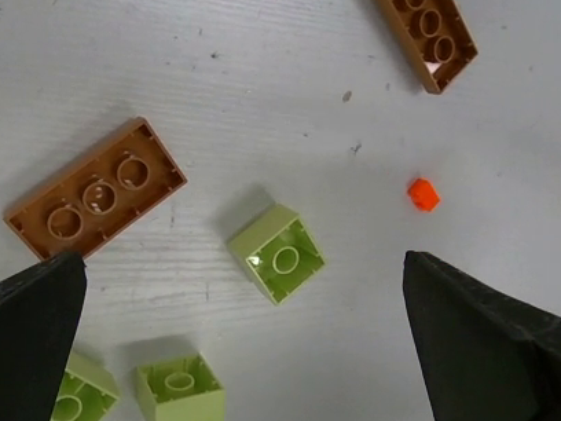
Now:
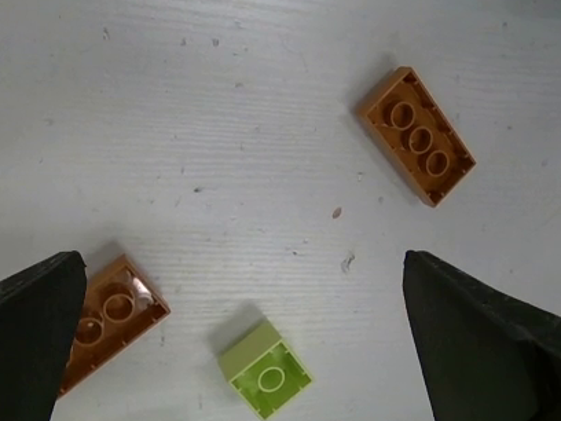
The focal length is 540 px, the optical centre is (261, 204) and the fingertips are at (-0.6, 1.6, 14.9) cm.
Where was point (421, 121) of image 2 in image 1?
[432, 3]
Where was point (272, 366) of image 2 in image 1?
[288, 246]
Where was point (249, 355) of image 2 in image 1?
[265, 233]
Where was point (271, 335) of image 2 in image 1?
[287, 213]
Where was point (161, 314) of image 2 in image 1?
[178, 183]
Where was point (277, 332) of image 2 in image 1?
[292, 210]
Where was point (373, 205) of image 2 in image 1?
[381, 91]
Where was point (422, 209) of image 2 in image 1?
[426, 98]
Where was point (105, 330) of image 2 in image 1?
[118, 198]
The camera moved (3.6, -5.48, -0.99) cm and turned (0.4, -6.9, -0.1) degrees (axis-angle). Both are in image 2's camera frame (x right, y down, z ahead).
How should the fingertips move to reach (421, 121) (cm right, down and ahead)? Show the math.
Same point in image 1: (432, 3)
Lens distortion: small
Corrected for the turn = (432, 3) rotated by (-0.4, 6.9, 0.1) degrees = (507, -2)
Parallax in y = -2 − 121 = -123 px
Pixels from centre = -2 − 204 = -206 px
Depth = (focal length × move down − pixels from centre × move ahead) ÷ parallax = (540 × (-5.48) − (-206) × (-0.99)) ÷ (-123) = (-2959.2 − 203.94) ÷ (-123) = -3163.14 ÷ (-123) = 25.7 cm
Right of the camera = (x − centre x) × depth ÷ focal length = (421 − 261) × 25.7 ÷ 540 = 7.6 cm
Down from the camera = (y − centre y) × depth ÷ focal length = (121 − 204) × 25.7 ÷ 540 = -4.0 cm
From the fingertips = (right, down, depth) − fingertips = (7.6, -4.0, 25.7) − (-0.6, 1.6, 14.9) = (8.2, -5.6, 10.8) cm
Between the fingers? no
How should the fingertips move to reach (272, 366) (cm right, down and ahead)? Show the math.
Same point in image 1: (288, 246)
Lens distortion: small
Corrected for the turn = (288, 246) rotated by (-0.4, 6.9, 0.1) degrees = (354, 250)
Parallax in y = 250 − 366 = -116 px
Pixels from centre = 250 − 204 = 46 px
Depth = (focal length × move down − pixels from centre × move ahead) ÷ parallax = (540 × (-5.48) − 46 × (-0.99)) ÷ (-116) = (-2959.2 − (-45.54)) ÷ (-116) = -2913.66 ÷ (-116) = 25.1 cm
Right of the camera = (x − centre x) × depth ÷ focal length = (272 − 261) × 25.1 ÷ 540 = 0.5 cm
Down from the camera = (y − centre y) × depth ÷ focal length = (366 − 204) × 25.1 ÷ 540 = 7.5 cm
From the fingertips = (right, down, depth) − fingertips = (0.5, 7.5, 25.1) − (-0.6, 1.6, 14.9) = (1.1, 5.9, 10.2) cm
Between the fingers? no
